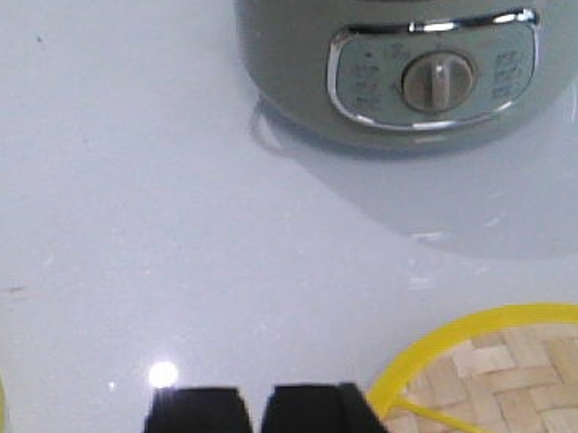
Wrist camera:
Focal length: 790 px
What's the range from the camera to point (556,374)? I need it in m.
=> 0.396
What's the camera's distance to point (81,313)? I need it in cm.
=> 47.6
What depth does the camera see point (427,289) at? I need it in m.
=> 0.470
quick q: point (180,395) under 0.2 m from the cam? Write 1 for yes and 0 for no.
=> 1
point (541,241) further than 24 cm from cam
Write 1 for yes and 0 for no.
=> 1
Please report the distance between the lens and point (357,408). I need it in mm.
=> 109
